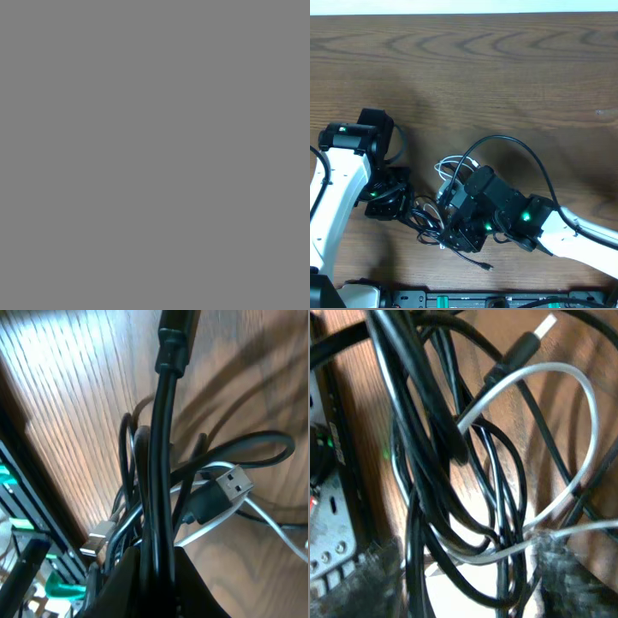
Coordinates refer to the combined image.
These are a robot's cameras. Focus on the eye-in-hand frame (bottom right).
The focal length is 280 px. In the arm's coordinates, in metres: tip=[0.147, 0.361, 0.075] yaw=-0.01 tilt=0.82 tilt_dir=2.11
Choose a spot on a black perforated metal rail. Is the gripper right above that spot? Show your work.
Black perforated metal rail: at (321, 385)
Where the gripper would land: (516, 554)
Gap right in the picture ≈ -0.194 m
Gap up in the picture ≈ 0.150 m
Picture right, in the arm's axes = (cos(yaw), sin(yaw)) = (cos(-0.01), sin(-0.01)) = (1.000, -0.010)
Picture up, in the arm's axes = (-sin(yaw), cos(yaw)) = (0.010, 1.000)
Move = gap right * picture right + gap up * picture up = -0.194 * (1.000, -0.010) + 0.150 * (0.010, 1.000) = (-0.193, 0.152) m
New position = tip + move = (0.147, 0.361) + (-0.193, 0.152) = (-0.046, 0.513) m
Distance to move = sqrt((-0.193)^2 + 0.152^2) = 0.246 m
Lined up (within 0.02 m)? 0.246 >= 0.02, so no
